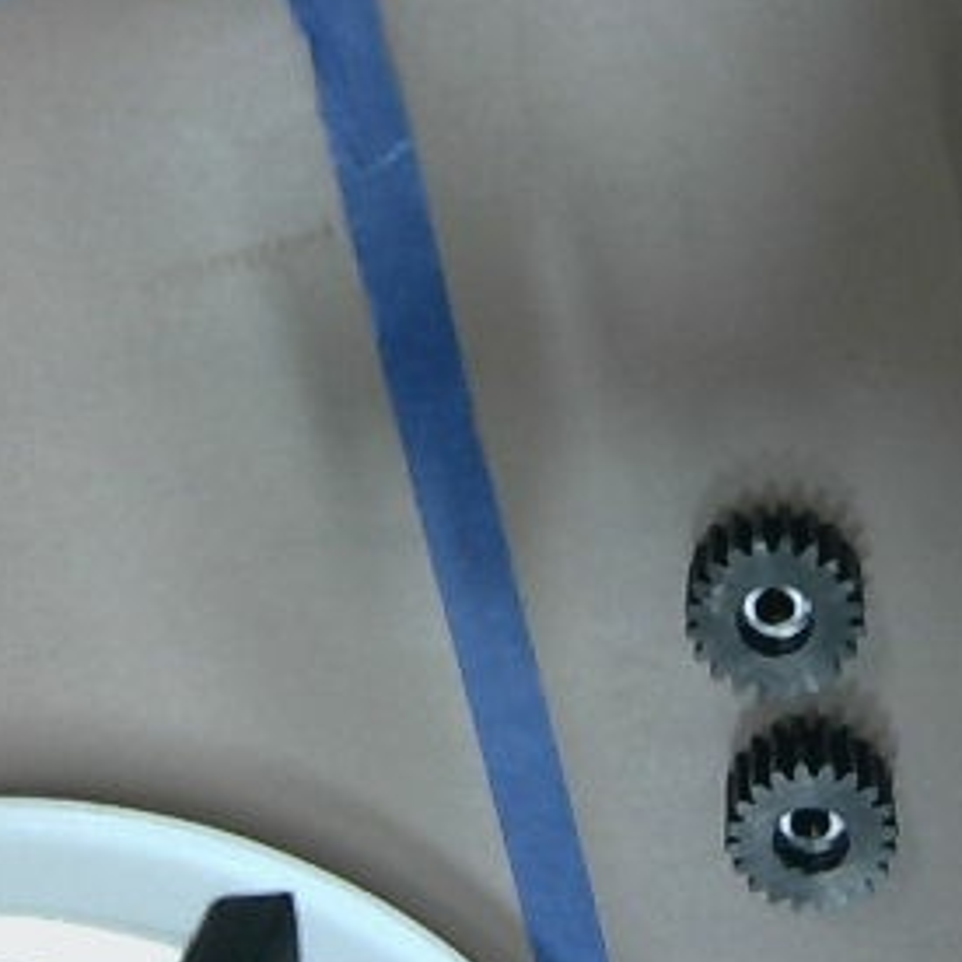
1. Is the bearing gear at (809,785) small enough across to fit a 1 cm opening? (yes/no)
no
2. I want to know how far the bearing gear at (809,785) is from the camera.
20.5 cm
